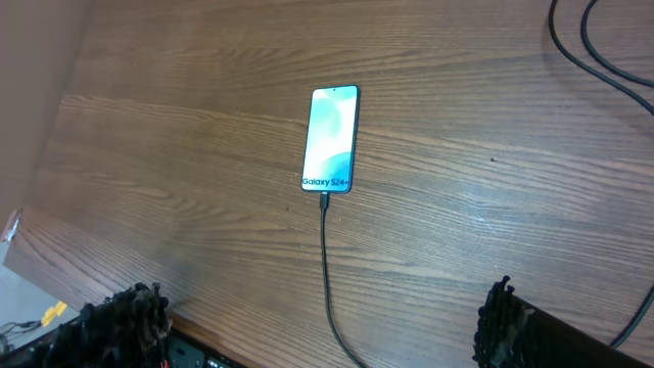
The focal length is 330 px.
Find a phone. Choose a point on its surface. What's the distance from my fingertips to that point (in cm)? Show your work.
Where the fingertips would meet: at (323, 304), depth ≈ 9.5 cm
Phone: at (334, 100), depth ≈ 49.0 cm
Ahead = object depth - fingertip depth = 49.0 - 9.5 = 39.5 cm
Right of the fingertips ≈ 1.6 cm
Down from the fingertips ≈ -15.5 cm
Distance = sqrt(ahead^2 + right^2 + down^2) = sqrt(39.5^2 + 1.6^2 + (-15.5)^2) = 42.5 cm
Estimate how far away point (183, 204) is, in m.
0.582
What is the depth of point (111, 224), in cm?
65.0
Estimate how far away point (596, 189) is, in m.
0.349
